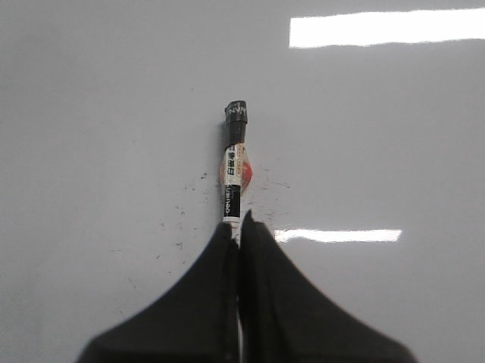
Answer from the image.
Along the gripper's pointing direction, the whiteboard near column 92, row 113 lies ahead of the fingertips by 10.5 in.
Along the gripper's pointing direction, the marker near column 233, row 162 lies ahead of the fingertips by 8.3 in.
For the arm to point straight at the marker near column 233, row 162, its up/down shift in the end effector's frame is 1.6 in down.
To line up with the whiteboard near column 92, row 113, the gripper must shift left.
